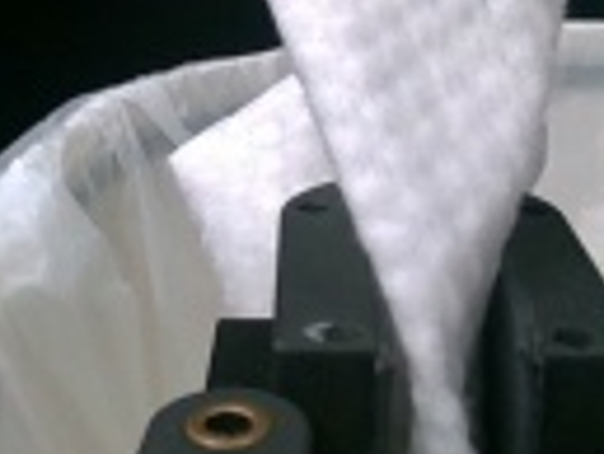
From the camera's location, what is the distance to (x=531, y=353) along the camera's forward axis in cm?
7.7

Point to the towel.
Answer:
[437,25]

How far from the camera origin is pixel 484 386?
0.09 m

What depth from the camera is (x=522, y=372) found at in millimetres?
78

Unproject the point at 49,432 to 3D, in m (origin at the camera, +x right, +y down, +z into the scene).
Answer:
(-0.053, 0.043, 0.217)

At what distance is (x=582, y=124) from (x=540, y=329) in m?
0.22

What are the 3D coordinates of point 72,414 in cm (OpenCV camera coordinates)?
(-5.1, 4.1, 22.7)

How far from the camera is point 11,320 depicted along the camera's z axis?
21.7 cm

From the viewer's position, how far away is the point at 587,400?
0.07 metres

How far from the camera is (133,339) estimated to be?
256 millimetres

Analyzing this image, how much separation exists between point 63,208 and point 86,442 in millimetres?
55

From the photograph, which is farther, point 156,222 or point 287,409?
point 156,222

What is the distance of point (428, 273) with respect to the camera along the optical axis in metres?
0.09

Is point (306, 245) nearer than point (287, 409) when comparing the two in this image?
No

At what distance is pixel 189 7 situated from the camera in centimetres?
118.0

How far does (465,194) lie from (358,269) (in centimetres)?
1.3

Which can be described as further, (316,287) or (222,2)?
(222,2)

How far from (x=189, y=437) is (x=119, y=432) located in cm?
18.0
